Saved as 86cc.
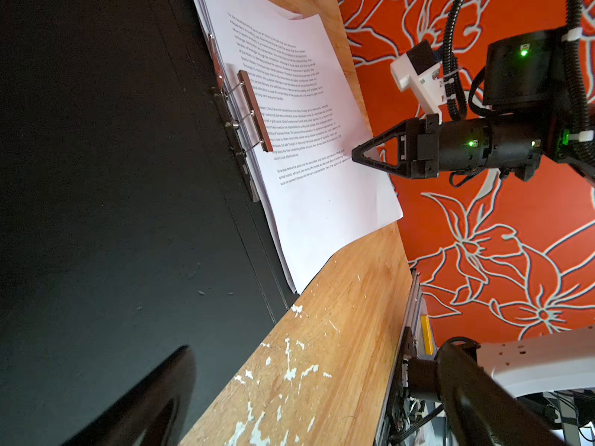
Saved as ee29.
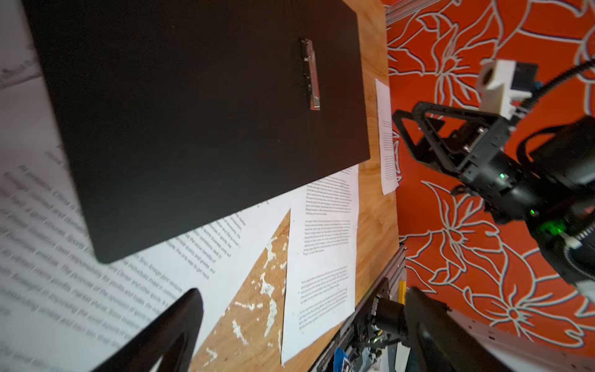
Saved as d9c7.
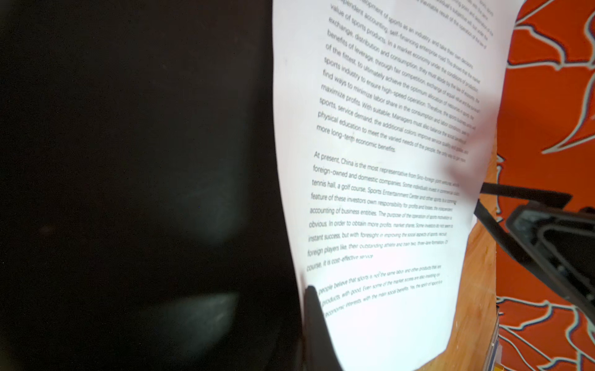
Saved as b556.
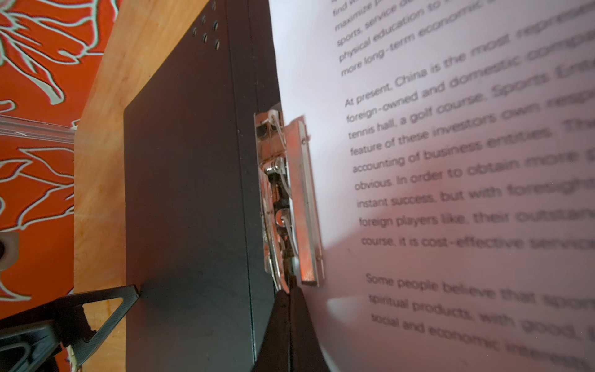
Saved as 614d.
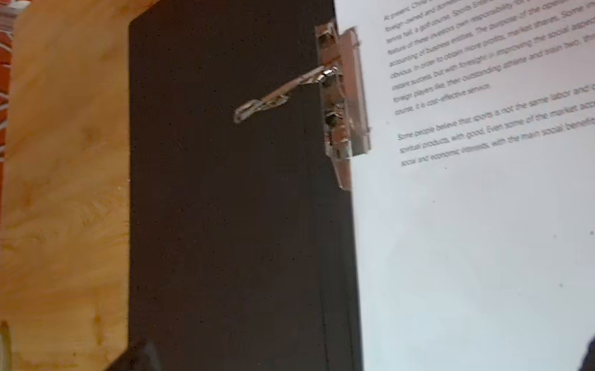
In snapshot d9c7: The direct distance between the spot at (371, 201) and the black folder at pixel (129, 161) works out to 11 centimetres.
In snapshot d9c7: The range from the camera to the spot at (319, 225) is 11 centimetres.
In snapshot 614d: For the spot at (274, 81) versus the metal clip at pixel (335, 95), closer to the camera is the metal clip at pixel (335, 95).
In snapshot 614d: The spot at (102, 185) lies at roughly 53 centimetres from the camera.
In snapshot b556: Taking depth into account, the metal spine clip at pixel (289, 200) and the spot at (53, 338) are 18 centimetres apart.
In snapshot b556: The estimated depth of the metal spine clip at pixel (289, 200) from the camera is 10 centimetres.
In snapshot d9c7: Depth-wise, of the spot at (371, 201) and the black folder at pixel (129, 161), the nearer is the black folder at pixel (129, 161).
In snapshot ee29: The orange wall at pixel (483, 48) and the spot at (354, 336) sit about 76 centimetres from each other.
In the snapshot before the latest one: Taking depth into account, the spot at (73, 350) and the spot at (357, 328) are 29 centimetres apart.
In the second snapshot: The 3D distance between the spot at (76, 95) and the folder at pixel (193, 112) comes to 7 centimetres.
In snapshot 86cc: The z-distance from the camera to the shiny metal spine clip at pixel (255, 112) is 22 centimetres.
